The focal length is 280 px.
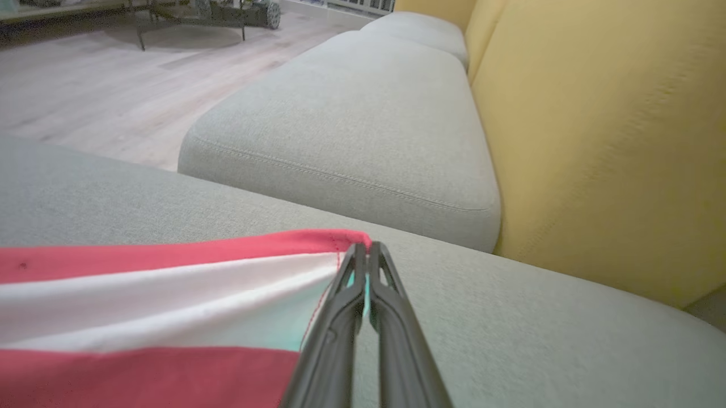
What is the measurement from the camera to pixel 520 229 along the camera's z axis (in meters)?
0.432

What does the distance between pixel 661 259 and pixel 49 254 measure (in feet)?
2.059

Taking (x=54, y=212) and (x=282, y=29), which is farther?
(x=282, y=29)

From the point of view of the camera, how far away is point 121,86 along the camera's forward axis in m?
1.252

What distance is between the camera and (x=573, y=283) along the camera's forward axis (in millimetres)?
295

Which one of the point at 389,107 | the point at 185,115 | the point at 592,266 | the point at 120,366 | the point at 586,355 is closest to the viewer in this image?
the point at 120,366

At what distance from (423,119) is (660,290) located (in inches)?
17.98

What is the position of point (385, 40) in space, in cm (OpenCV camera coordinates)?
(8.8, -61.6, 105.9)

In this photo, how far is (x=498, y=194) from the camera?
47.6cm

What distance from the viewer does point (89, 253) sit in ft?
0.661

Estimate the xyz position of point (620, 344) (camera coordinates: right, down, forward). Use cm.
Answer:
(22.7, 12.4, 24.0)

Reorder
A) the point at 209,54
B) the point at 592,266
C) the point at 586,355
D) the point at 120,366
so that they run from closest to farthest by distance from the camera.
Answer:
the point at 120,366 < the point at 586,355 < the point at 592,266 < the point at 209,54

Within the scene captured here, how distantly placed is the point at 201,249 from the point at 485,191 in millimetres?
412

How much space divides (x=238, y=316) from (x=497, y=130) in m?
0.634

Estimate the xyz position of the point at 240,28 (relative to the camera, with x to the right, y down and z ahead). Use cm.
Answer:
(-96.8, -139.4, 220.4)

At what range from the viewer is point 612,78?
320 millimetres

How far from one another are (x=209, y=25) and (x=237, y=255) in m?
2.598

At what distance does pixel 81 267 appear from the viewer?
0.190m

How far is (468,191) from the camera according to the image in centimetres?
45.2

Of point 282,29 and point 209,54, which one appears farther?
point 282,29

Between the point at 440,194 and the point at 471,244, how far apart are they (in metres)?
0.095

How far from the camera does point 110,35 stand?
174.1 centimetres

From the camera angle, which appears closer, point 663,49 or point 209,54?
point 663,49
